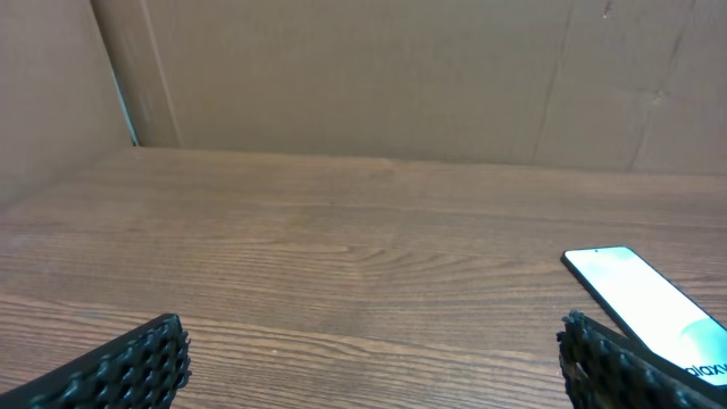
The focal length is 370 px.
To reach the phone at 660,318, the hand has to go right.
The phone at 660,318 appears at a camera distance of 30.4 cm.
